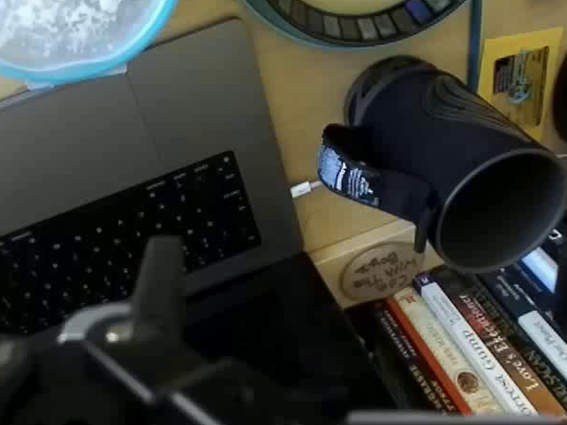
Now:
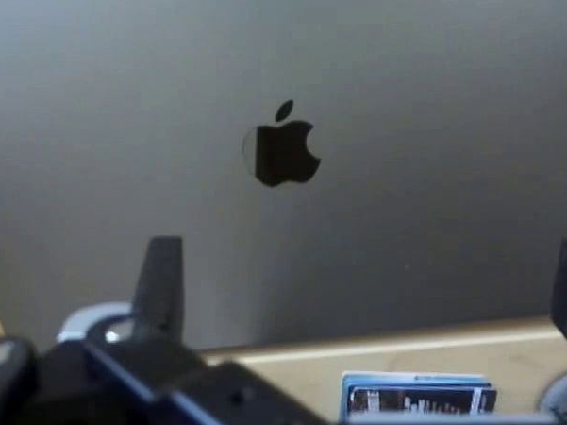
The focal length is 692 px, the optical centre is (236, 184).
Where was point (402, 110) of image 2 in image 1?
[144, 184]
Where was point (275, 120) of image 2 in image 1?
[72, 207]
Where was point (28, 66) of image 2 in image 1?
out of view
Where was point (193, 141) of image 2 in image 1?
[26, 229]
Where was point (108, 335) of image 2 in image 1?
on the gripper
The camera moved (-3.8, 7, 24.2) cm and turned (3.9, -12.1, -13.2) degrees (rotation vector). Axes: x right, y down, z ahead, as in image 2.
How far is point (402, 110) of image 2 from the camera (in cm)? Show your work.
In image 1: (144, 184)
Lens distortion: small
With the camera's turn undone = (144, 184) rotated by (-3.9, 12.1, 13.2) degrees = (287, 227)
Parallax in y = 227 - 110 = 117 px
Pixels from centre = 227 - 184 = 43 px
Depth = (focal length · move down - pixels from centre · move ahead) / parallax = (692 · 7 - 43 · 24.2) / 117 = (4844 - 1040.6) / 117 = 3803.4 / 117 = 32.5 cm
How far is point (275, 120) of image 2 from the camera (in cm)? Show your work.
In image 1: (72, 207)
Lens distortion: small
With the camera's turn undone = (72, 207) rotated by (-3.9, 12.1, 13.2) degrees = (213, 232)
Parallax in y = 232 - 120 = 112 px
Pixels from centre = 232 - 184 = 48 px
Depth = (focal length · move down - pixels from centre · move ahead) / parallax = (692 · 7 - 48 · 24.2) / 112 = (4844 - 1161.6) / 112 = 3682.4 / 112 = 32.9 cm
